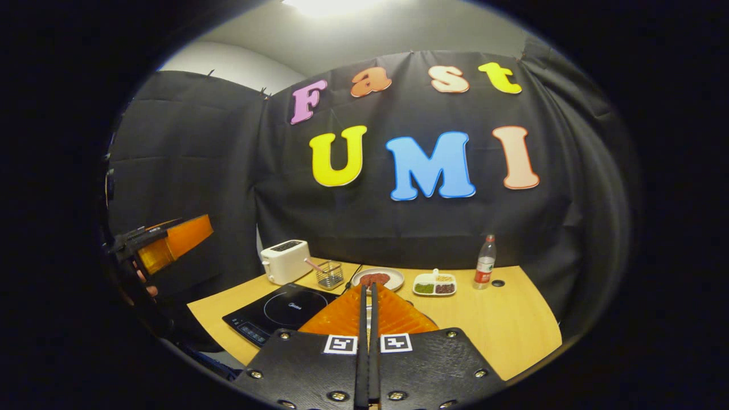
Operator: Distance from the bottle located at column 484, row 262 to the cooktop located at column 285, row 310 in mm? No need to be exact.
Robot: about 646 mm
Operator: Which is nearest the camera out of the cooktop located at column 285, row 310 and the bottle located at column 484, row 262?
Robot: the cooktop
Operator: What is the depth value of point column 439, row 289 in mm? No need to be exact.
Robot: about 552 mm
Operator: Estimate depth: the white toaster located at column 285, row 261. Answer in mm. No need to be exact.
Robot: about 660 mm
